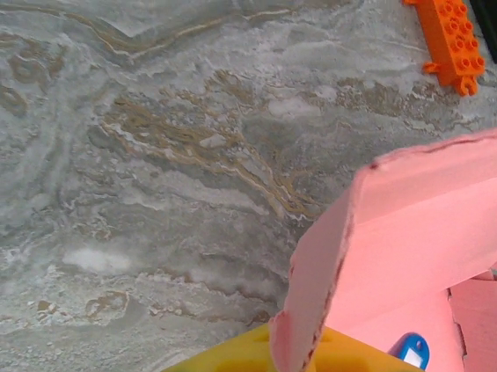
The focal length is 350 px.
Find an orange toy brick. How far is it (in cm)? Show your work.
Pixel: (449, 39)
Edge pixels: (428, 50), (475, 36)
Apparent size = √((475 − 428)² + (50 − 36)²) = 49 px
Actual size ≈ 3.9 cm
Distance = focal length × actual size / apparent size = 350 × 3.9 / 49 = 27.9 cm
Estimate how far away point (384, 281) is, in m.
0.14
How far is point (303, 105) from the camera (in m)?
0.25
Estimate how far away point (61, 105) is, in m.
0.20
